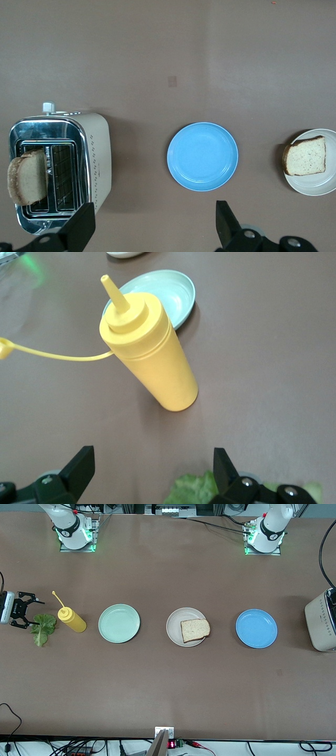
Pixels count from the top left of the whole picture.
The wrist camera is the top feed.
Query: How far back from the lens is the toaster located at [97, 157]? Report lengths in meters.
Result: Maybe 0.454 meters.
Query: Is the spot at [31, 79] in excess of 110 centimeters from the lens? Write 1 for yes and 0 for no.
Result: 0
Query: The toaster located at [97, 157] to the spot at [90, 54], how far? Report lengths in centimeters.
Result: I'd say 28.5 centimeters.
